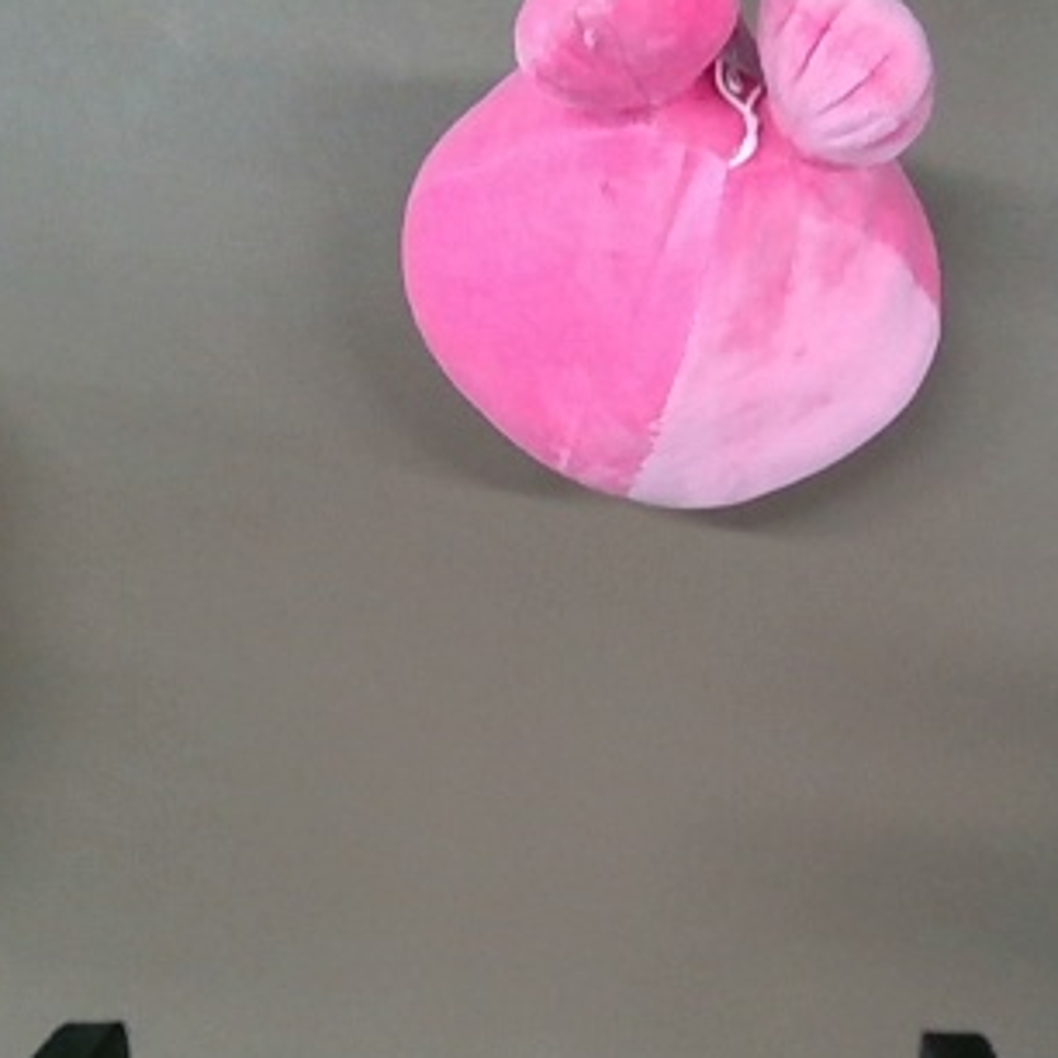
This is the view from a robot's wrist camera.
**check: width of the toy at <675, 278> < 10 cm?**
no

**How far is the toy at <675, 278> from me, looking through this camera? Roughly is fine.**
0.39 m

